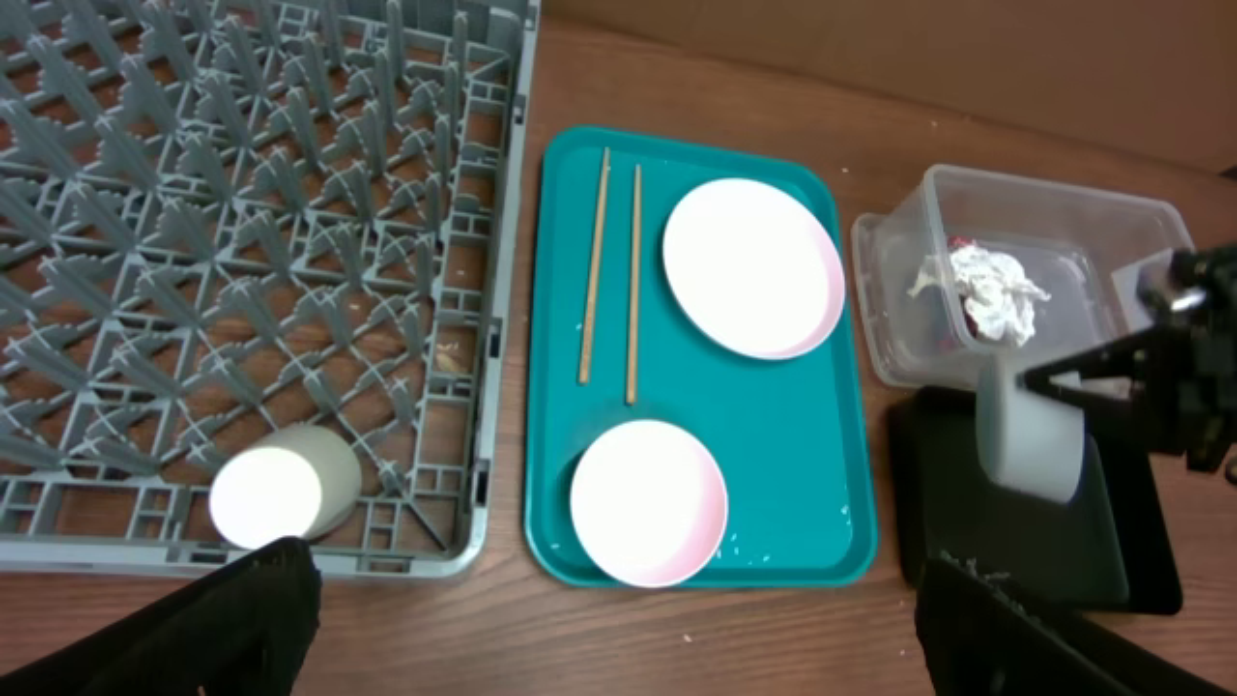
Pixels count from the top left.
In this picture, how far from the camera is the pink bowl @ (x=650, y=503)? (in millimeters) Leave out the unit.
480

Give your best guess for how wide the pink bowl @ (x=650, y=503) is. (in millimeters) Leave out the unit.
118

